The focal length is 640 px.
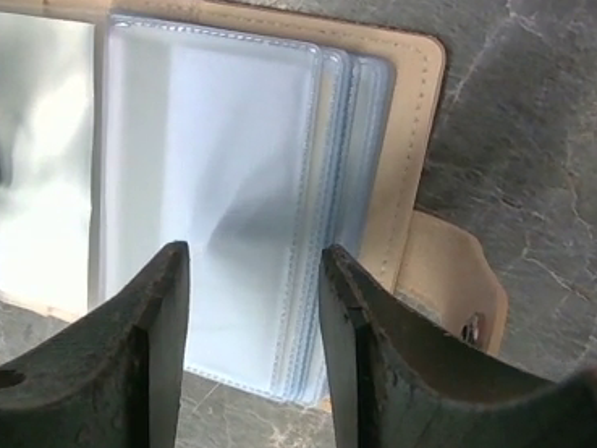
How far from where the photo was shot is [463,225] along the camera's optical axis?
0.503 ft

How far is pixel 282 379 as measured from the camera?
6.93 inches

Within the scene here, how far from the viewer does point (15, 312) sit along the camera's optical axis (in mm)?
210

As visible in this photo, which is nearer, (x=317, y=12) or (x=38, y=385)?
(x=38, y=385)

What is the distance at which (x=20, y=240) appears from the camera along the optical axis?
18.8 cm

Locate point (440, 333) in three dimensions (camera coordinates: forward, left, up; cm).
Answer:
(9.4, -2.0, -1.6)

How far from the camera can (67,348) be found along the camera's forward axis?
86 millimetres

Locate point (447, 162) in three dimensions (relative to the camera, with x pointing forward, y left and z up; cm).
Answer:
(14.9, -3.4, 1.4)

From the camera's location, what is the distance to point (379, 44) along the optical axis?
14.0cm

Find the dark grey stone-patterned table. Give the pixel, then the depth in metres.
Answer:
(588, 117), 0.136 metres

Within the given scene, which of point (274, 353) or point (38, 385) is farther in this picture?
point (274, 353)

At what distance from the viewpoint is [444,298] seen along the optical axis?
15.4cm

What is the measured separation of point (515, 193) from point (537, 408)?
0.112 meters

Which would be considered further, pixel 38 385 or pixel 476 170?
pixel 476 170

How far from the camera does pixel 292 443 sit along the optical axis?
7.62 inches

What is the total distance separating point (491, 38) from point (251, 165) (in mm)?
61

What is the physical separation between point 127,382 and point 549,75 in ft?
0.350

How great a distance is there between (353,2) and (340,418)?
0.089 metres
